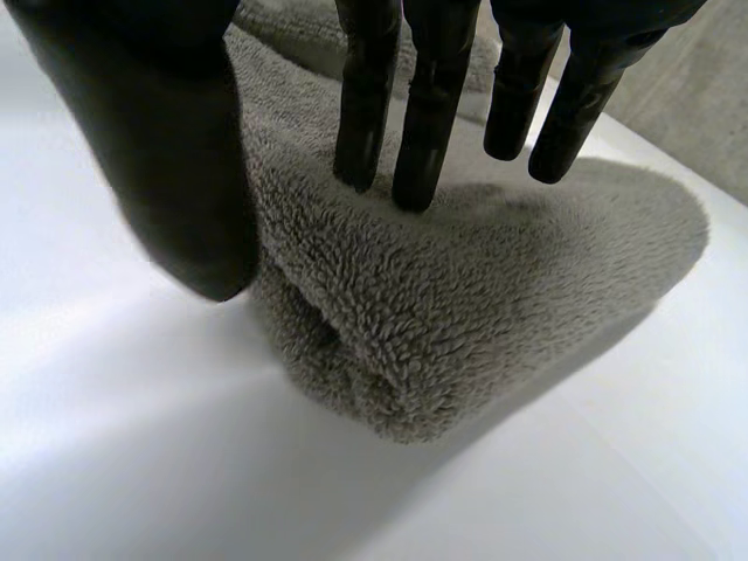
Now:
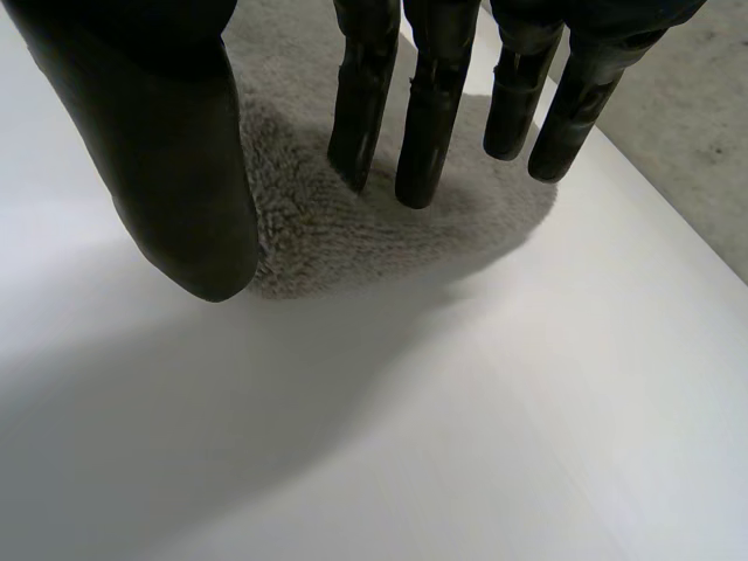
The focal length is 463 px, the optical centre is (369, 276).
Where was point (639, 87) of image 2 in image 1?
[722, 112]
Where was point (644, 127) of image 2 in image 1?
[737, 154]
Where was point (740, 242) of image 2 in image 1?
out of view
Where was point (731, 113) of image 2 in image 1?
out of view
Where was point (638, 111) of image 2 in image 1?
[726, 138]
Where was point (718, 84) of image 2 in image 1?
out of view
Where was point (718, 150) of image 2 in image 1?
out of view
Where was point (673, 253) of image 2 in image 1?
out of view
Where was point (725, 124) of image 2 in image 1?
out of view
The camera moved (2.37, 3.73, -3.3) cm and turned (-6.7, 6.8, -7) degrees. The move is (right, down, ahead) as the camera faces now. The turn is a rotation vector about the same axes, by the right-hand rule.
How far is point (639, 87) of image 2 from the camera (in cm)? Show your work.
Match in image 1: (722, 112)
Lens distortion: small
Without the rotation = (722, 112) rotated by (6.7, -6.8, 7) degrees = (674, 105)
Disparity in x = 674 - 639 = 35 px
Pixels from centre = 674 - 369 = 305 px
Depth = (focal length * move right - pixels from centre * move ahead) / disparity = (463 * 2.37 - 305 * (-3.3)) / 35 = (1097.31 - (-1006.5)) / 35 = 2103.81 / 35 = 60.1 cm
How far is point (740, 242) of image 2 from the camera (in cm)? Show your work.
Match in image 1: out of view, so can't triangulate
Depth: about 56.3 cm
